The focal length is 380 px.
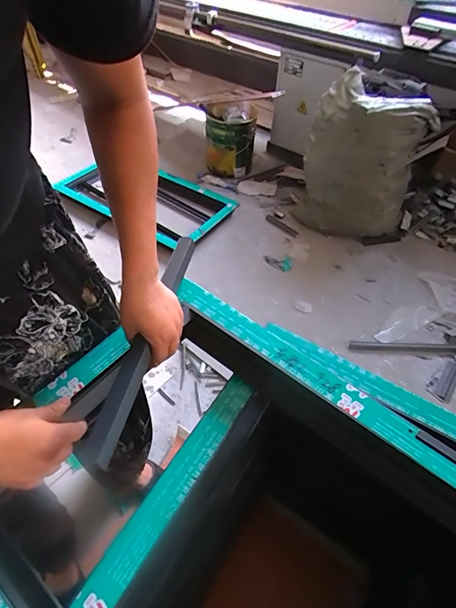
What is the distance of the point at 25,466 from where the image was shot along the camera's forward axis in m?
0.42

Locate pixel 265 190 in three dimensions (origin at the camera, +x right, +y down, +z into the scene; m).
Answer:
(0.216, -0.651, 2.147)

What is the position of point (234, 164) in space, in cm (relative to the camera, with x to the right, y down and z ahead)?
(3.9, -80.8, 217.2)

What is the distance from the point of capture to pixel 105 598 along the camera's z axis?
0.42 metres

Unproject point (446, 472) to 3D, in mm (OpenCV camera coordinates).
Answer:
(268, 206, 461)

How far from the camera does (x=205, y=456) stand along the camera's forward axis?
52.5 centimetres

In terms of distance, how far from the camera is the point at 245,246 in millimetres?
1817

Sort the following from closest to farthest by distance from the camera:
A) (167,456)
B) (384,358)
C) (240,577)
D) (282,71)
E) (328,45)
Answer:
(240,577)
(167,456)
(384,358)
(328,45)
(282,71)

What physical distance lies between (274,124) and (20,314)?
222.8 centimetres

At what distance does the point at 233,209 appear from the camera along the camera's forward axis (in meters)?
1.95

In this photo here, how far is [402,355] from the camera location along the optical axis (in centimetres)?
143.6

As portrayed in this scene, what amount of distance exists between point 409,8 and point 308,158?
0.95 metres

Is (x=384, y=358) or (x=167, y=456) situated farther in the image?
(x=384, y=358)

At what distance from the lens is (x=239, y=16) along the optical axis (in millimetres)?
2237

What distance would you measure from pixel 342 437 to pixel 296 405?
0.257 feet

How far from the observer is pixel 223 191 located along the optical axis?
2.10m

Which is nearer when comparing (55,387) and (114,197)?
(114,197)

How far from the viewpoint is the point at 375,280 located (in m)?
1.74

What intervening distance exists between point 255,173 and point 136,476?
189.1 centimetres

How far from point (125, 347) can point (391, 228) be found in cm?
173.5

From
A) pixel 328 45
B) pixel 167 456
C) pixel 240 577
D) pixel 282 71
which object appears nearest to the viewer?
pixel 240 577

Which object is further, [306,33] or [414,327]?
[306,33]

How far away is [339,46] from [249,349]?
6.134 ft
